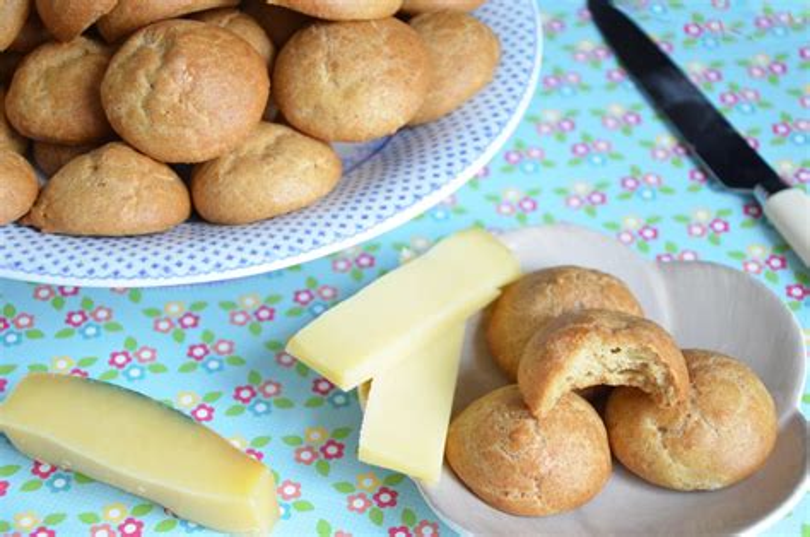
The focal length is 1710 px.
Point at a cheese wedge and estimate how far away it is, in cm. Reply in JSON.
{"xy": [405, 308], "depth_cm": 49.3}
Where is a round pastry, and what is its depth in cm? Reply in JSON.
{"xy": [698, 431], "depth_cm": 45.8}
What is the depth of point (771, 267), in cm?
55.1
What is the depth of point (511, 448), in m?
0.454
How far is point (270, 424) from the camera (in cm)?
50.2
